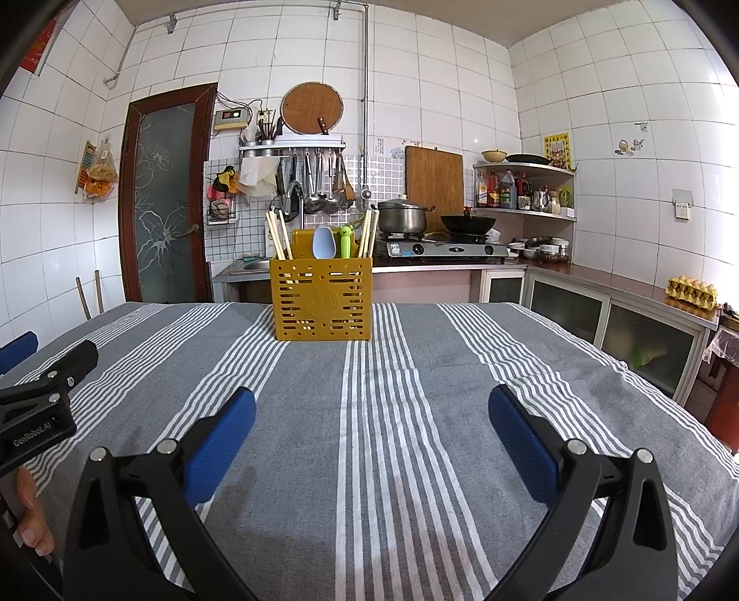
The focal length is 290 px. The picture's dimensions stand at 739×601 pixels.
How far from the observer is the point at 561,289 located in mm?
1187

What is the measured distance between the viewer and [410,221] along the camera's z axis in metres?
1.32

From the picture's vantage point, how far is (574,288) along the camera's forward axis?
109.8 centimetres

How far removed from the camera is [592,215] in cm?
137.4

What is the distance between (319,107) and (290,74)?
1.076 ft

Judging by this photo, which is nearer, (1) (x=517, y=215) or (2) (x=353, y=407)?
(2) (x=353, y=407)

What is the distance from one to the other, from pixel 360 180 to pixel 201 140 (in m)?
1.01

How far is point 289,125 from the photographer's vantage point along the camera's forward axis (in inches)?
53.58

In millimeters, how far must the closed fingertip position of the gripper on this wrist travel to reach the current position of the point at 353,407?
158

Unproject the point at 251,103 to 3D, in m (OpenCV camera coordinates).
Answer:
(-0.693, -1.166, 1.253)

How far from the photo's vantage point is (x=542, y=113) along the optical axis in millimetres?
1541

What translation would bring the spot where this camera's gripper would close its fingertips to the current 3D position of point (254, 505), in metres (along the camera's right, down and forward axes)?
(-0.082, 0.103, 0.019)

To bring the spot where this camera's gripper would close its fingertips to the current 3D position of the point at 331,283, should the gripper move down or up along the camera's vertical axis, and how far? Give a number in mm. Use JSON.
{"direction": "up", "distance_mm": 67}

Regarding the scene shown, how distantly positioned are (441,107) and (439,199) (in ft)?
2.31

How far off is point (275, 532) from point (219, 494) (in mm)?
54

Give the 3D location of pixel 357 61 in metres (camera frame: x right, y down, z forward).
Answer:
(-0.088, -1.582, 1.356)

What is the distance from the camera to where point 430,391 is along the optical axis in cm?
29.6

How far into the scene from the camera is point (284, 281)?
0.41m

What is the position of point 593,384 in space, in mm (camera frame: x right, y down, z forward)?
(276, 100, 262)

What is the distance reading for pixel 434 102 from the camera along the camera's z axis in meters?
1.58

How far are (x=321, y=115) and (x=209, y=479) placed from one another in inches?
70.31

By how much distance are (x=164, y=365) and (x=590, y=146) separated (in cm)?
227.7

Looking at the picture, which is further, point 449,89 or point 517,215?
point 517,215

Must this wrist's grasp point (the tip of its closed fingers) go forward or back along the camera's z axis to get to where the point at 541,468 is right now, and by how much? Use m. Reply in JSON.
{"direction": "back", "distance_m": 0.070}

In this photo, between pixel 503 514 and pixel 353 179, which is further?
pixel 353 179

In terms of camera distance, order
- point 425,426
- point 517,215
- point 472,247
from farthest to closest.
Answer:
point 517,215, point 472,247, point 425,426

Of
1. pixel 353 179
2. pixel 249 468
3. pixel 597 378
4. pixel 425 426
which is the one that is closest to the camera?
pixel 249 468
